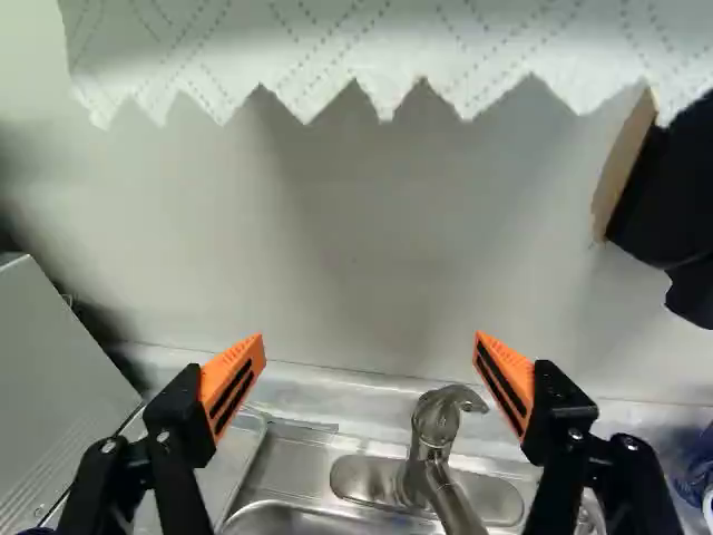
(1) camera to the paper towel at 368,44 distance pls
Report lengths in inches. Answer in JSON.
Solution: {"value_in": 2.5}
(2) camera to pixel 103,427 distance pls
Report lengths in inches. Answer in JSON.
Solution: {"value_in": 15.5}
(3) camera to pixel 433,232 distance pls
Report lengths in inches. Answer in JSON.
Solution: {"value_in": 11.0}
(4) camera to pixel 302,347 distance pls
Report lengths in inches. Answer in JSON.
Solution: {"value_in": 16.4}
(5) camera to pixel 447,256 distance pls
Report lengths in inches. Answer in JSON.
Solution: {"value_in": 11.5}
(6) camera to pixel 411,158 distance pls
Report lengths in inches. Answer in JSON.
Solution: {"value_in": 9.6}
